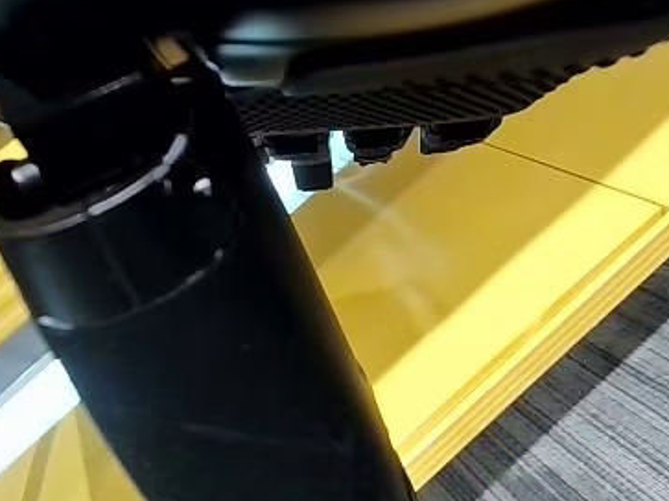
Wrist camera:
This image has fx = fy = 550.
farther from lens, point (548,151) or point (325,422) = point (548,151)
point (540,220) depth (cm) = 57.0
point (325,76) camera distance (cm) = 6.6
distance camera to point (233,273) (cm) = 6.3
